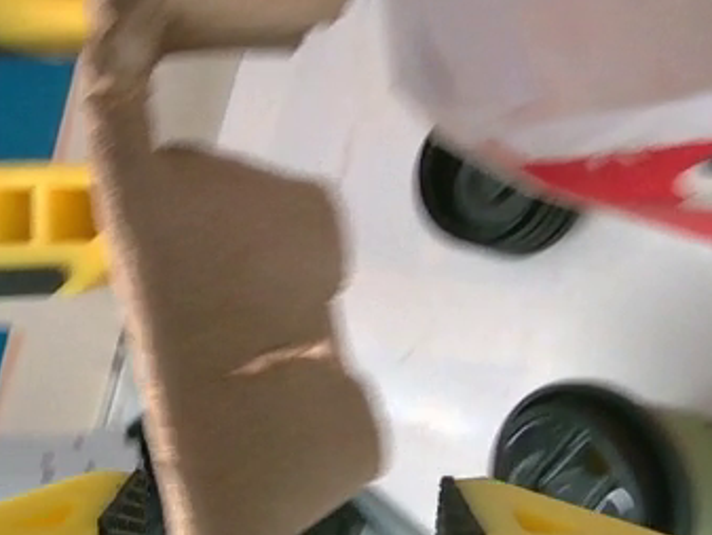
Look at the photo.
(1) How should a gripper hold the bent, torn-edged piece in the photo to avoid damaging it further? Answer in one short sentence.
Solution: Pinch it gently by a flat part, away from the creases and torn edges.
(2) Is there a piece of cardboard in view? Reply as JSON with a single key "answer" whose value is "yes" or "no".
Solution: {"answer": "yes"}
(3) Tell me the sideways distance I'd have to cover to line up with the spot at (624, 457). No need to be exact.
Solution: Right: 126 millimeters
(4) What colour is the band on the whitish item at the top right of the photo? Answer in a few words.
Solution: Bright red
